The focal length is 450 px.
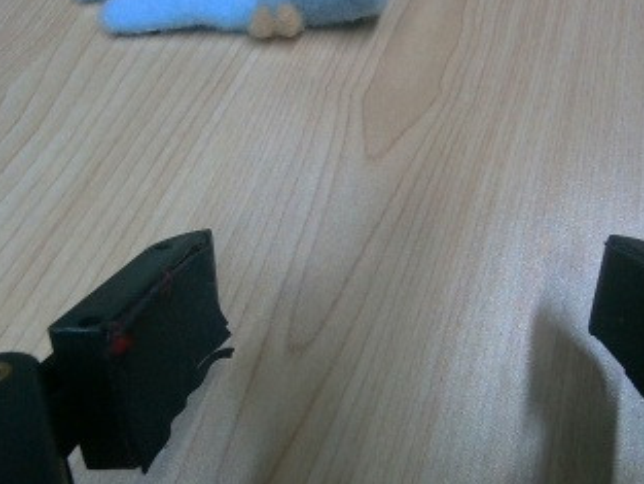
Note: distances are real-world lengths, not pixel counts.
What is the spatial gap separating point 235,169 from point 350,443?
0.082 m

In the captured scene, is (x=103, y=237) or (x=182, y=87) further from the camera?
(x=182, y=87)

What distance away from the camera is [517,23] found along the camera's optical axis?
5.86 inches

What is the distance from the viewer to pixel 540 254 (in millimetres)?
109

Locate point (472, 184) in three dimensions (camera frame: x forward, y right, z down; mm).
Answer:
(122, 42, -16)

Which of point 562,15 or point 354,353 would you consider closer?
point 354,353

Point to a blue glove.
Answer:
(196,11)

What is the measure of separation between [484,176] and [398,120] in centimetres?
3.2

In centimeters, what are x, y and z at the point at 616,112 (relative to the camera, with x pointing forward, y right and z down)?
(12.7, 8.9, -3.9)

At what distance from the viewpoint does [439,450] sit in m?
0.093

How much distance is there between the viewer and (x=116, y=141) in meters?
0.147

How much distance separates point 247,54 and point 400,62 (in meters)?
0.053

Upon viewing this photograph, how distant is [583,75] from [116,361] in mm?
149

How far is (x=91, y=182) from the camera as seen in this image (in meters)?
0.141

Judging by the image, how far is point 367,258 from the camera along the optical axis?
0.116 m

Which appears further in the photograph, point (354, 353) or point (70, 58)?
point (70, 58)

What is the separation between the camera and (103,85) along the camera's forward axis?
16.0cm

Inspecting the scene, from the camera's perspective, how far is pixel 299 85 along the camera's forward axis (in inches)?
5.83
